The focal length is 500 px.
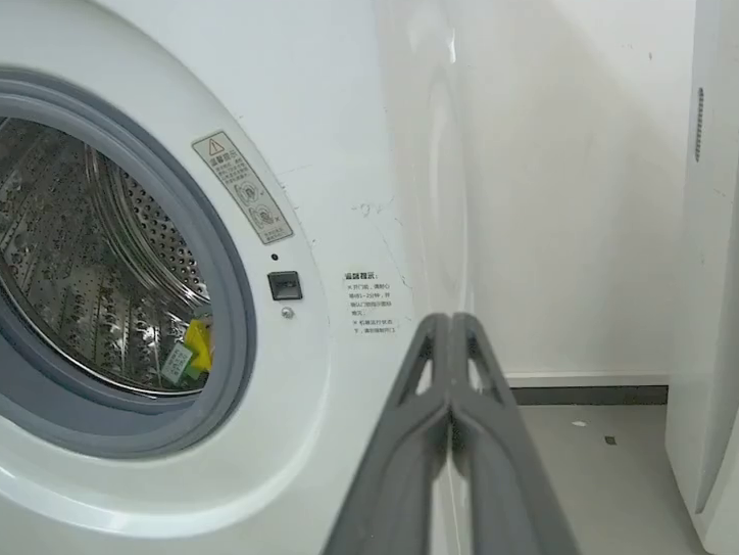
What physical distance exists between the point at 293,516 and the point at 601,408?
66.9 centimetres

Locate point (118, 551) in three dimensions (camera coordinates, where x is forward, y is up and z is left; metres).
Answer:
(0.537, -0.282, 0.257)

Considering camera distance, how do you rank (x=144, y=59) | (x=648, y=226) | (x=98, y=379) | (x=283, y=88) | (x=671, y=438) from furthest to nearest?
1. (x=648, y=226)
2. (x=671, y=438)
3. (x=98, y=379)
4. (x=144, y=59)
5. (x=283, y=88)

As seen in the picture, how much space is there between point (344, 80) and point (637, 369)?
0.793 meters

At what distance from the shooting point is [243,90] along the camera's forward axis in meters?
0.320

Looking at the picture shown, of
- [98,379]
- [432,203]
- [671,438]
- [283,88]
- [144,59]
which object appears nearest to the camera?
[283,88]

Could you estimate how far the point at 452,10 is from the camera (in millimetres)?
731

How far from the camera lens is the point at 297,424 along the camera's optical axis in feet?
1.426

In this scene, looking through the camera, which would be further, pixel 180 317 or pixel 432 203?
pixel 180 317

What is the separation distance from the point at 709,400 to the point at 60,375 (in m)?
0.730

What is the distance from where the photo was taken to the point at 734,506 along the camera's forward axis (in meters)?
0.530

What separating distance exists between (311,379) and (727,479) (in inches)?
19.57

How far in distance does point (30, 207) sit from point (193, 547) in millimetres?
487

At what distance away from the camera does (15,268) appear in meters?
0.691

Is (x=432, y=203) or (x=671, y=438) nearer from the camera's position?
(x=432, y=203)

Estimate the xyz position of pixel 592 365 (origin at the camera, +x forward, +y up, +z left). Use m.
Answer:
(0.870, -0.161, -0.408)

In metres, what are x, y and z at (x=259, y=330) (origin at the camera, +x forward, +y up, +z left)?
(0.409, -0.042, 0.085)

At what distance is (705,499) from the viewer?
582 millimetres

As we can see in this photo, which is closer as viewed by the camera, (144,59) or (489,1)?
(144,59)

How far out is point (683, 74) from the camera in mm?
683

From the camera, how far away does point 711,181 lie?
0.491 meters

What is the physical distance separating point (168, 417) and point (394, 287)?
0.947ft

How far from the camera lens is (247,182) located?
14.25 inches
